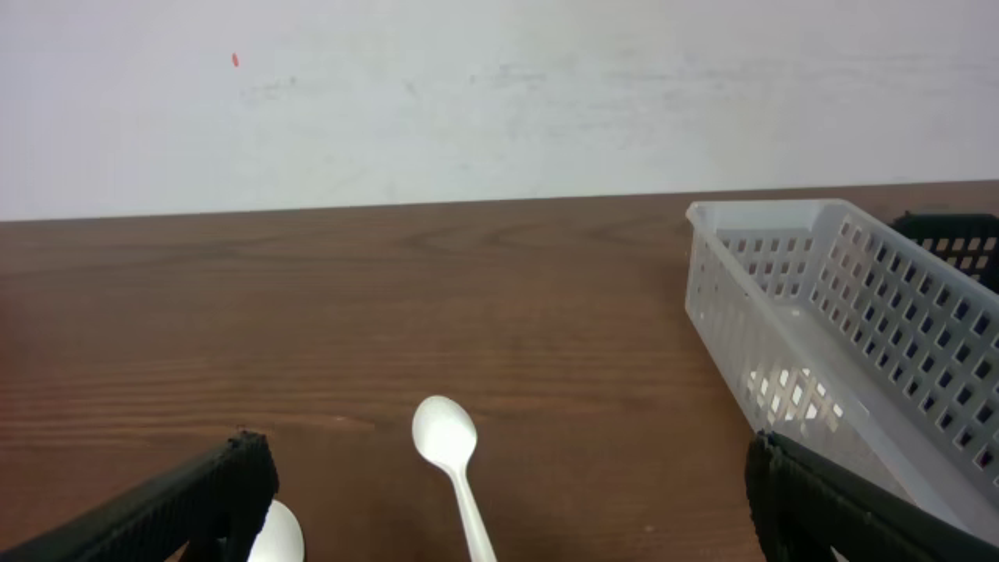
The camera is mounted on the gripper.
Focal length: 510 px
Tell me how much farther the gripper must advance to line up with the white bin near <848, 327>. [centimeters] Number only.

25.1

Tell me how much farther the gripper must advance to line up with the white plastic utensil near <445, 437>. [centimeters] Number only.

15.8

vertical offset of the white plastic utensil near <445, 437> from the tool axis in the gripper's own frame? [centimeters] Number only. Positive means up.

-14.2

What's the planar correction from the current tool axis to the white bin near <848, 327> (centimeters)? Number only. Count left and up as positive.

-25.6, -12.2

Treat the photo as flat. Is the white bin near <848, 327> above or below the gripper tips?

above

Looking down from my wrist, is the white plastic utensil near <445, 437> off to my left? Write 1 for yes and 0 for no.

1

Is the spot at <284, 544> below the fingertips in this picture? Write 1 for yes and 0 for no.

1

